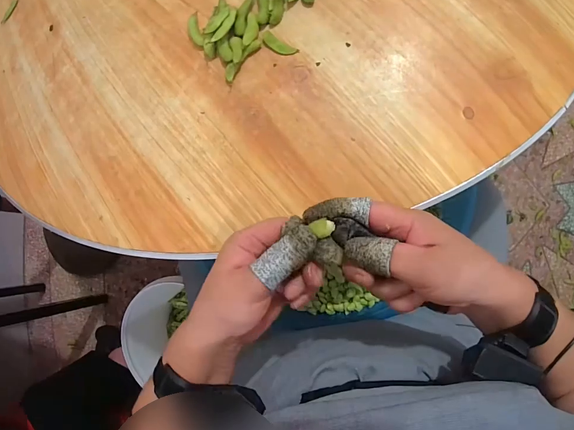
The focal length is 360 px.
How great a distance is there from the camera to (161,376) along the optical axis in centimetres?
27.1

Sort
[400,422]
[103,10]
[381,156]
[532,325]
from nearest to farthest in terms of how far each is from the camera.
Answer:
[400,422] → [532,325] → [381,156] → [103,10]

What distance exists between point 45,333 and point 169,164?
4.498 ft

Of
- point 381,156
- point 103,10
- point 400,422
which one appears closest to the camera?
point 400,422

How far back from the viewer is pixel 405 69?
315 millimetres

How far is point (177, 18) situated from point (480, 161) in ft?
1.17

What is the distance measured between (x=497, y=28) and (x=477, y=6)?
0.03 metres

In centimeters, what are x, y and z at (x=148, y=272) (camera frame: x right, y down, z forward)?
(-45.7, 18.6, 112.4)

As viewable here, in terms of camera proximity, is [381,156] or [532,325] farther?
[381,156]

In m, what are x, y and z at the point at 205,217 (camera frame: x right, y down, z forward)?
(-0.075, 0.002, 0.332)

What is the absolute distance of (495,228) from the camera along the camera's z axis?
1.616 feet

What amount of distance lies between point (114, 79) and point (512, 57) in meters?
0.43

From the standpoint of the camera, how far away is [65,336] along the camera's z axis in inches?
46.97

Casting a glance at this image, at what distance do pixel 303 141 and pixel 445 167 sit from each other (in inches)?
5.19

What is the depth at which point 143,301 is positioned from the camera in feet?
2.45

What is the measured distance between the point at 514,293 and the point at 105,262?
4.056ft

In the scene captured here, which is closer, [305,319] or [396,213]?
[396,213]

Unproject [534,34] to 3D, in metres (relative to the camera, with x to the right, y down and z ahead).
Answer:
(0.270, -0.208, 0.298)

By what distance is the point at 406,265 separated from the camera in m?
0.23

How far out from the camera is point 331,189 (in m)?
0.32

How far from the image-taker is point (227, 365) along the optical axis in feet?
0.91

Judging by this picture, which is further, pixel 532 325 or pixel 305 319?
pixel 305 319

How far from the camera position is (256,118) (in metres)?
0.33
